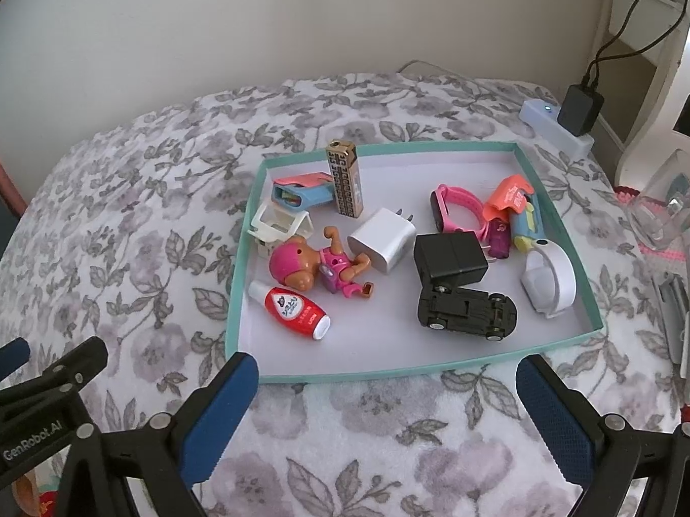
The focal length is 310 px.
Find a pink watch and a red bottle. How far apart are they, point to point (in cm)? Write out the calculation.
Pink watch: at (445, 196), depth ≈ 29.0 cm
Red bottle: at (293, 310), depth ≈ 22.5 cm
Offset across the image ≈ 16.0 cm
Depth offset = 29.0 − 22.5 = 6.5 cm
Distance = √(offset across the image² + depth offset²) = √(16.0² + 6.5²) = 17.3 cm
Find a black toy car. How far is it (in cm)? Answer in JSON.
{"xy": [459, 310], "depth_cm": 21.6}
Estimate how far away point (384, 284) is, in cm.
25.6
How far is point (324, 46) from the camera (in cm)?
46.1
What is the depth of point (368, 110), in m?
0.404
